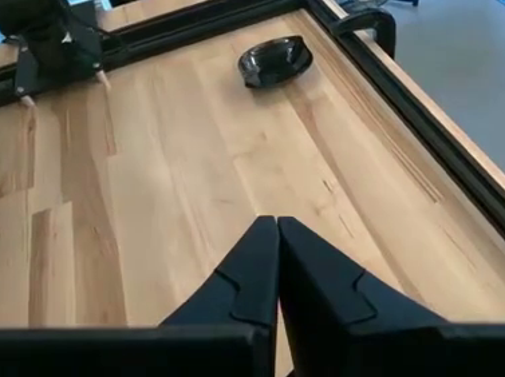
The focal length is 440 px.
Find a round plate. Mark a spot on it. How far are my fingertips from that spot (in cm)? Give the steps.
Where the fingertips would meet: pixel (281, 232), depth ≈ 10.9 cm
Round plate: pixel (275, 59), depth ≈ 53.4 cm
Ahead = object depth - fingertip depth = 53.4 - 10.9 = 42.5 cm
Right of the fingertips ≈ 3.4 cm
Down from the fingertips ≈ -14.1 cm
Total distance = sqrt(ahead^2 + right^2 + down^2) = sqrt(42.5^2 + 3.4^2 + (-14.1)^2) = 44.9 cm
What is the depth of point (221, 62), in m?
0.591
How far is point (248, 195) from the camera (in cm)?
43.4
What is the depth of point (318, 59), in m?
0.558
